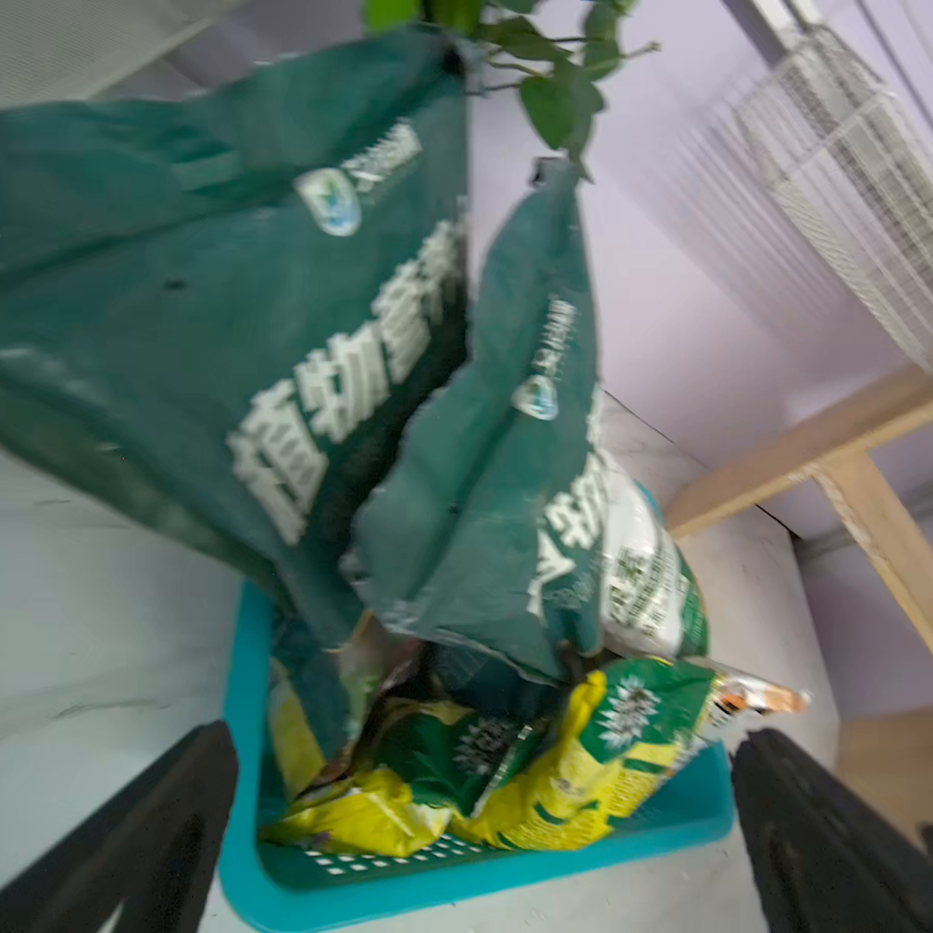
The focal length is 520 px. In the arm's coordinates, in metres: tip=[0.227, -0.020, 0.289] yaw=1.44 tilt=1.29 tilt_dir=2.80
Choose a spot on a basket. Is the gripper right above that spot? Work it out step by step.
Basket: at (290, 889)
Going straight down, the gripper lands at: (248, 869)
Error right in the picture ~ 0.018 m
Error up in the picture ~ -0.005 m
Picture right, in the arm's axes = (cos(yaw), sin(yaw)) = (cos(1.44), sin(1.44)) = (0.130, 0.991)
Picture up, in the arm's axes = (-sin(yaw), cos(yaw)) = (-0.991, 0.130)
Move = error right * picture right + error up * picture up = 0.018 * (0.130, 0.991) + (-0.005) * (-0.991, 0.130) = (0.007, 0.017) m
Target = tip + move = (0.227, -0.020) + (0.007, 0.017) = (0.234, -0.003) m
Length of the move = sqrt(0.007**2 + 0.017**2) = 0.018 m
Lined up (within 0.02 m)? 0.018 < 0.02, so yes
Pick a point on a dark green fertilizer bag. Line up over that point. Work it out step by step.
Dark green fertilizer bag: at (471, 561)
Going straight down, the gripper lands at: (248, 869)
Error right in the picture ~ 0.012 m
Error up in the picture ~ 0.059 m
Picture right, in the arm's axes = (cos(yaw), sin(yaw)) = (cos(1.44), sin(1.44)) = (0.130, 0.991)
Picture up, in the arm's axes = (-sin(yaw), cos(yaw)) = (-0.991, 0.130)
Move = error right * picture right + error up * picture up = 0.012 * (0.130, 0.991) + 0.059 * (-0.991, 0.130) = (-0.057, 0.020) m
Target = tip + move = (0.227, -0.020) + (-0.057, 0.020) = (0.170, 0.000) m
Length of the move = sqrt((-0.057)**2 + 0.020**2) = 0.060 m
Lined up before the move (within 0.02 m)? 0.060 >= 0.02, so no
